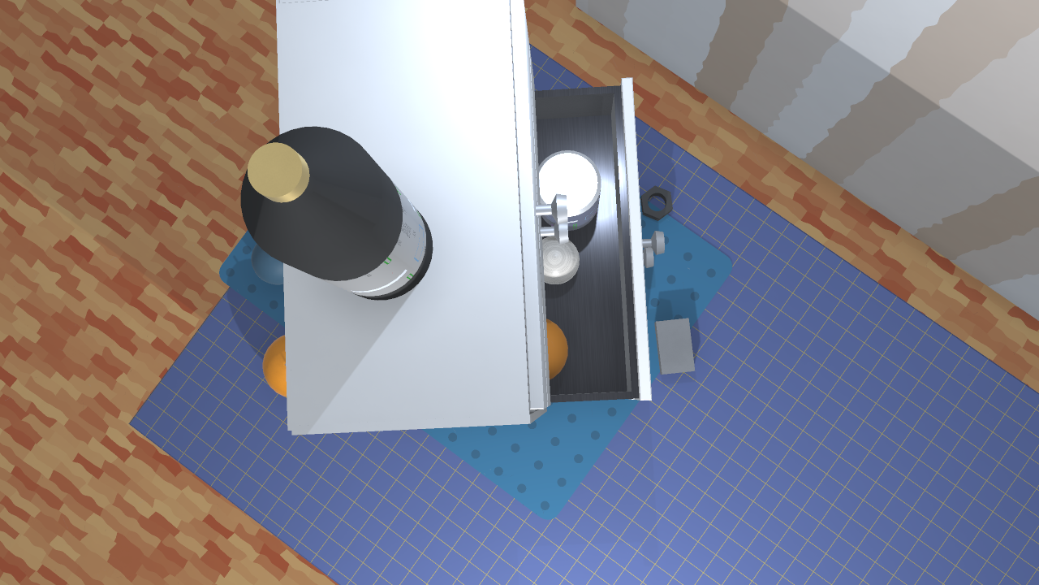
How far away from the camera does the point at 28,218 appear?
223.9 cm

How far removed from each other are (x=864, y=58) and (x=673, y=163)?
0.405m

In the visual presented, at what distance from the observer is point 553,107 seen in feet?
4.006

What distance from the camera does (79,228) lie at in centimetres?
223.1

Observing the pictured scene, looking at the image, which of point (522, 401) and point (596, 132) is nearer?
point (522, 401)

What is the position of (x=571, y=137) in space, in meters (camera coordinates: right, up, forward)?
(0.062, 0.187, 1.266)

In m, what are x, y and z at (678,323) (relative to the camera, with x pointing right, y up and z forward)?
(0.204, -0.040, 1.351)

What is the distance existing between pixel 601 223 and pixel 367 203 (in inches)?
25.71

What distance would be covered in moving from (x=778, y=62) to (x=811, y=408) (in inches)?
27.63

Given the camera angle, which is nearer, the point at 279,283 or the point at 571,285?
the point at 571,285

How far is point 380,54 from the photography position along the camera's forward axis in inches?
35.08

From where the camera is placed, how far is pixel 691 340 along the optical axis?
134.8 cm

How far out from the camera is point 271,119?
2231mm

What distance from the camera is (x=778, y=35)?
1.700m

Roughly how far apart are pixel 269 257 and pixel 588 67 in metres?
1.067

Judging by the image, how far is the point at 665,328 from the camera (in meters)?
1.351

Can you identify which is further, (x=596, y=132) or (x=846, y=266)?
(x=846, y=266)
